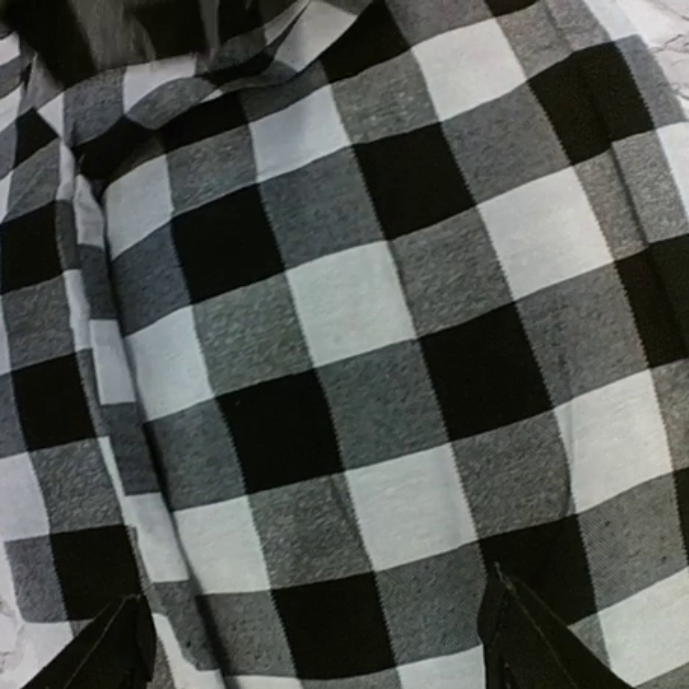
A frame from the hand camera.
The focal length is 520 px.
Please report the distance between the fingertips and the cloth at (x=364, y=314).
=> Distance is 4.7 inches.
